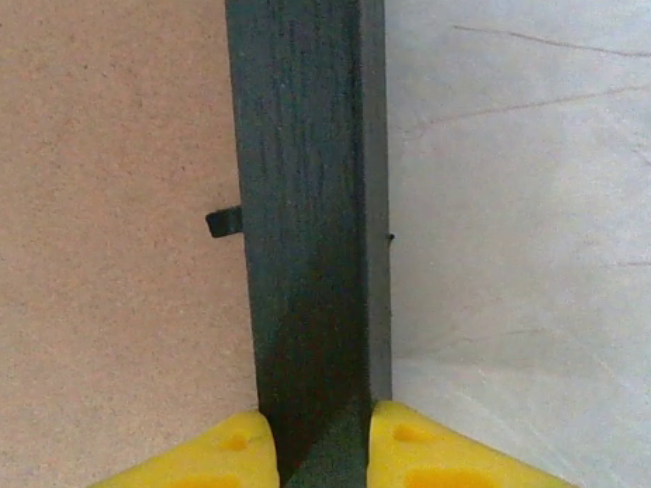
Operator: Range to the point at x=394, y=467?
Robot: Approx. 7.2 cm
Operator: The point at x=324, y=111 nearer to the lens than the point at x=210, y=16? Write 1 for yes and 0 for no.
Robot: 1
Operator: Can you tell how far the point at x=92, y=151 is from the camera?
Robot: Approx. 11.2 cm
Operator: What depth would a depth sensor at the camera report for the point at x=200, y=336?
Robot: Approx. 11.8 cm
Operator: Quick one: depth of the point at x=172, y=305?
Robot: Approx. 11.8 cm
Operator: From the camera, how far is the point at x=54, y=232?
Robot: Approx. 12.0 cm
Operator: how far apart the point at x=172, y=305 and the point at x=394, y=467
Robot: Approx. 6.4 cm
